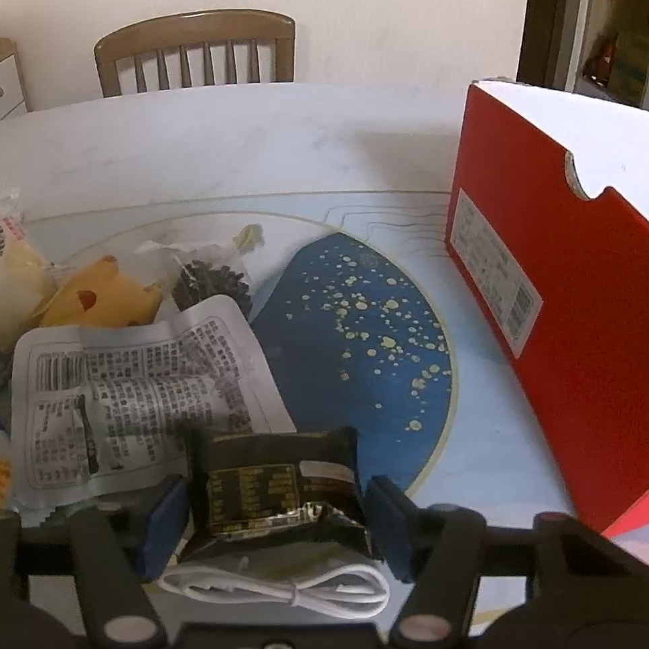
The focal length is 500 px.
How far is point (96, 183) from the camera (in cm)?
37.2
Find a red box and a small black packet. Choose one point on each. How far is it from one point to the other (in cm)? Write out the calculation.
Red box: pixel (645, 272), depth ≈ 12.9 cm
Small black packet: pixel (258, 490), depth ≈ 14.8 cm
Offset across the image ≈ 14.3 cm
Depth offset = 14.8 - 12.9 = 1.9 cm
Total distance = sqrt(offset across the image^2 + depth offset^2) = sqrt(14.3^2 + 1.9^2) = 14.4 cm
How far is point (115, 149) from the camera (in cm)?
41.8
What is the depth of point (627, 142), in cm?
24.4
